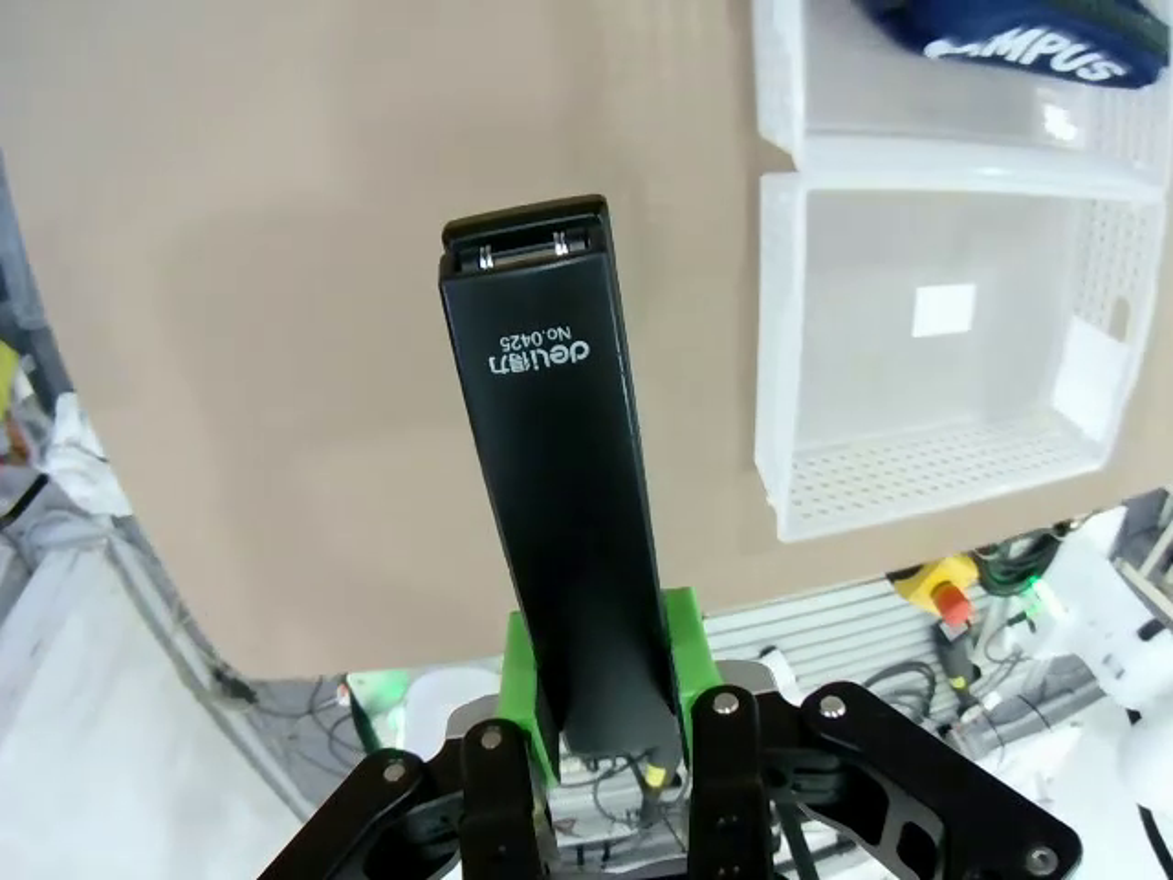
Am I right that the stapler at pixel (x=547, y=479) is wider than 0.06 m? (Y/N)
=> N
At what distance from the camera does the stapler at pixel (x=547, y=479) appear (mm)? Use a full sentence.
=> The distance from the camera to the stapler at pixel (x=547, y=479) is 111 mm.
